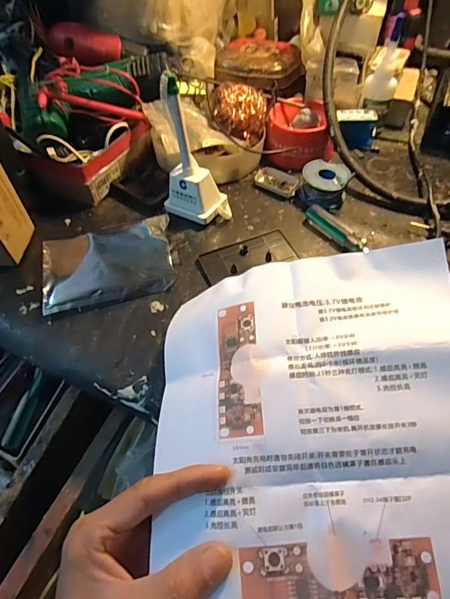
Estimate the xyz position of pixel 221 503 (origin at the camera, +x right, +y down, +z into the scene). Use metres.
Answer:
(-0.002, 0.120, 0.223)

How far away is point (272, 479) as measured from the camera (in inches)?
8.82

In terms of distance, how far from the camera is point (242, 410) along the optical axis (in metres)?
0.238

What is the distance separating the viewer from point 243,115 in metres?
0.437

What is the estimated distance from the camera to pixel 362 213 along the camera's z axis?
42.3cm

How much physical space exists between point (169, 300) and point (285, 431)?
0.174 m

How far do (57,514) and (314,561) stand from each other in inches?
8.86

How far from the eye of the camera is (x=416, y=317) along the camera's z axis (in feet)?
0.808

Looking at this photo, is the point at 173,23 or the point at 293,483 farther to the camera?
the point at 173,23

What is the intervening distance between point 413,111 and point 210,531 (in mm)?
546

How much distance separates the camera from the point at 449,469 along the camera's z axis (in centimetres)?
21.9

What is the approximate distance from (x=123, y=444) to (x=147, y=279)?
158 millimetres

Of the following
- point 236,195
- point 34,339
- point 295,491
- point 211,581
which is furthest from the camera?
point 236,195

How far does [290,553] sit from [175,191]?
0.334 meters

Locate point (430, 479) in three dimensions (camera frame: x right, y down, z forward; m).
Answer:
(0.118, 0.103, 0.218)

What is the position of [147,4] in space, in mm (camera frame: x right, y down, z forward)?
(-89, -338, 435)

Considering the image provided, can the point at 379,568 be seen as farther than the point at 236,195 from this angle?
No

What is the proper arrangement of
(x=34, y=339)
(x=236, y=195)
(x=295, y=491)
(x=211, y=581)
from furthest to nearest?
(x=236, y=195), (x=34, y=339), (x=295, y=491), (x=211, y=581)

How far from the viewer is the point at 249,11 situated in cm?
55.4

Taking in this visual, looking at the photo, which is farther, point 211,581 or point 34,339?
point 34,339

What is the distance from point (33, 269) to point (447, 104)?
500 mm

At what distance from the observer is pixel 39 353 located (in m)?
0.337

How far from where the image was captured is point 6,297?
368mm
